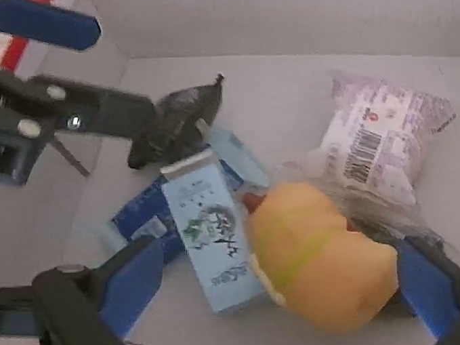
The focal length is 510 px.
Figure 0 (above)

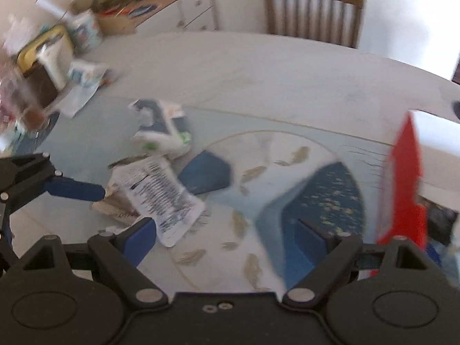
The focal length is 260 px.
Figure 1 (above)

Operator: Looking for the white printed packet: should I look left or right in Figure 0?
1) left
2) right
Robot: 2
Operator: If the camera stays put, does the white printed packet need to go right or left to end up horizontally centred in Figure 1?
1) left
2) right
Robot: 2
